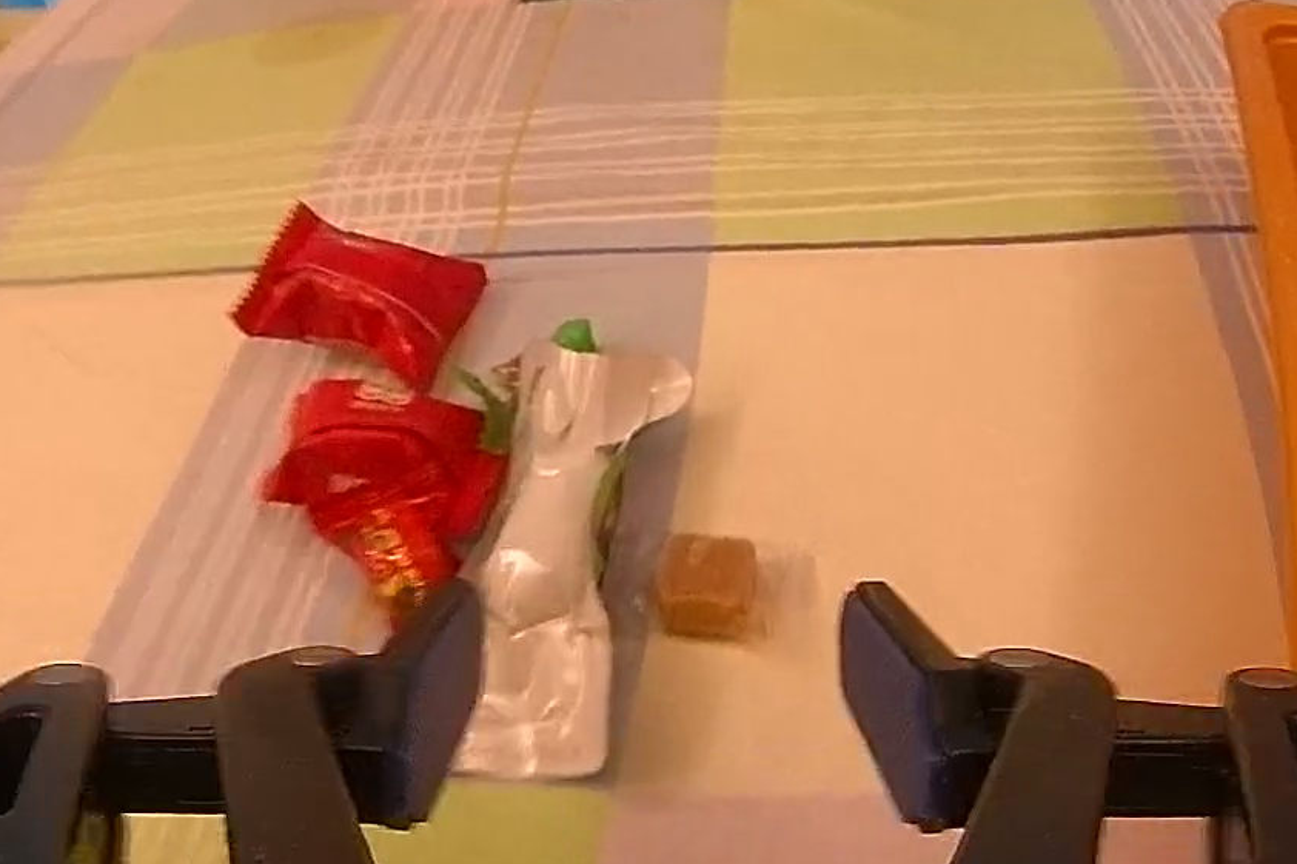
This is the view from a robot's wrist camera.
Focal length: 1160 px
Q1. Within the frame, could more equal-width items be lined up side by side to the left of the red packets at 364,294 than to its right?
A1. no

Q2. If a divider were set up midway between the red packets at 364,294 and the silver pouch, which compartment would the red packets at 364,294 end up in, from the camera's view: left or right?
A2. left

